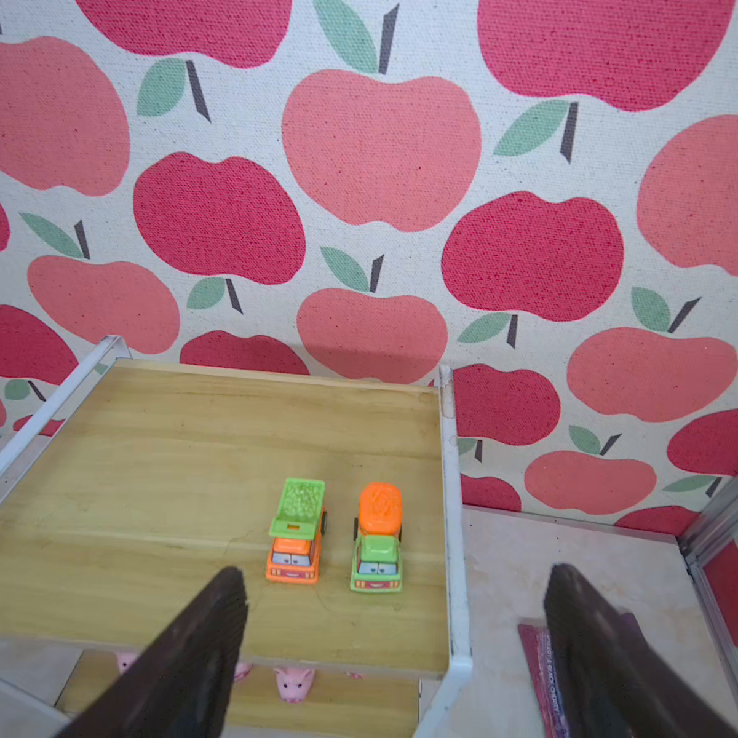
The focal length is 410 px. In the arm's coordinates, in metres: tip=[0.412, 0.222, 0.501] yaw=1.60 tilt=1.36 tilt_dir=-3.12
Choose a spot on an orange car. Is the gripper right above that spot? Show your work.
Orange car: pixel (294, 543)
Going straight down, the gripper lands: below the picture
Offset right in the picture: about -0.047 m
Offset up in the picture: about 0.074 m
Picture right, in the arm's axes = (cos(yaw), sin(yaw)) = (cos(1.60), sin(1.60)) = (-0.029, 1.000)
Picture up, in the arm's axes = (-sin(yaw), cos(yaw)) = (-1.000, -0.029)
Move = offset right * picture right + offset up * picture up = -0.047 * (-0.029, 1.000) + 0.074 * (-1.000, -0.029) = (-0.073, -0.049) m
Target = tip + move = (0.412, 0.222) + (-0.073, -0.049) = (0.339, 0.173) m
Distance to move = sqrt((-0.073)^2 + (-0.049)^2) = 0.088 m
Lined up (within 0.02 m)? 0.088 >= 0.02, so no
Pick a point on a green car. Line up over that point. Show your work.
Green car: pixel (377, 543)
Going straight down, the gripper lands: below the picture
Offset right in the picture: about -0.001 m
Offset up in the picture: about 0.074 m
Picture right, in the arm's axes = (cos(yaw), sin(yaw)) = (cos(1.60), sin(1.60)) = (-0.029, 1.000)
Picture up, in the arm's axes = (-sin(yaw), cos(yaw)) = (-1.000, -0.029)
Move = offset right * picture right + offset up * picture up = -0.001 * (-0.029, 1.000) + 0.074 * (-1.000, -0.029) = (-0.074, -0.003) m
Target = tip + move = (0.412, 0.222) + (-0.074, -0.003) = (0.338, 0.219) m
Distance to move = sqrt((-0.074)^2 + (-0.003)^2) = 0.074 m
Lined up to begin with (within 0.02 m)? 0.074 >= 0.02, so no
